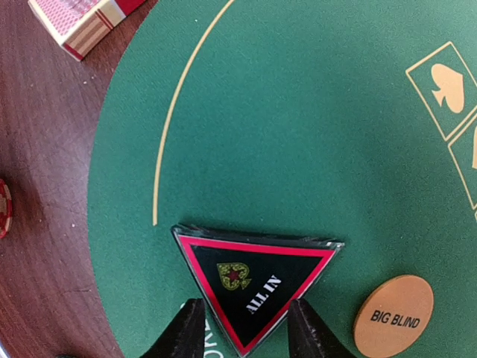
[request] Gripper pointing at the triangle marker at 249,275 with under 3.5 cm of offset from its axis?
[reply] yes
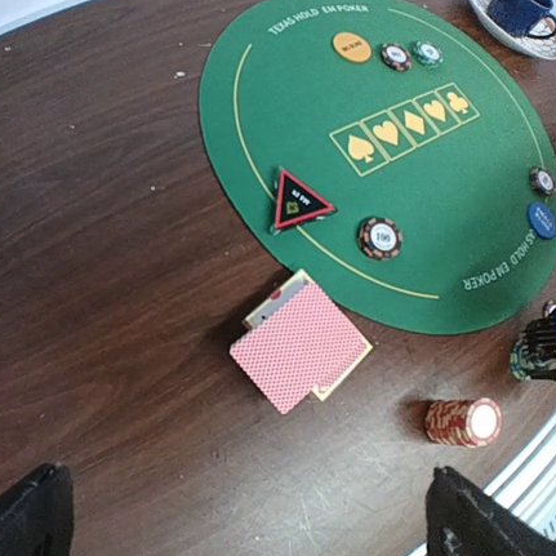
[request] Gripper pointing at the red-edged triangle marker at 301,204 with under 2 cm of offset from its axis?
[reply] no
